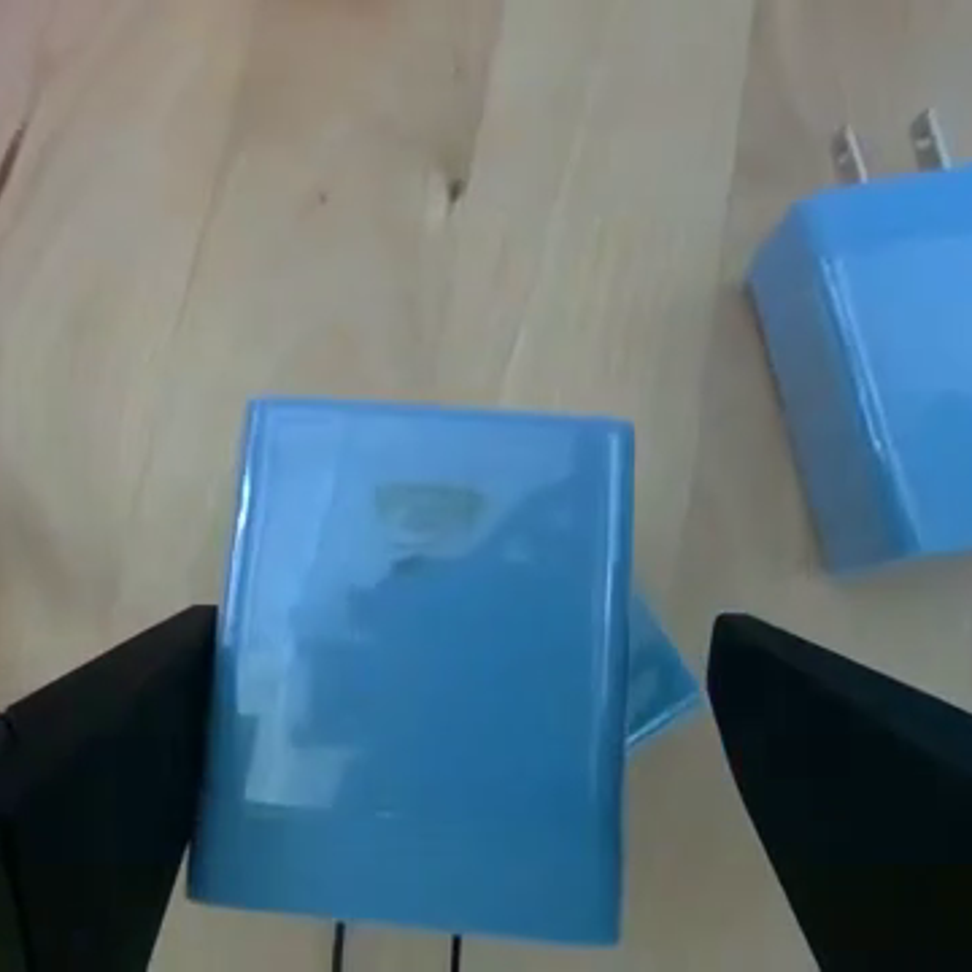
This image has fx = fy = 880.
- How far from the camera would you say the lavender-blue block is?
- 3.6 in
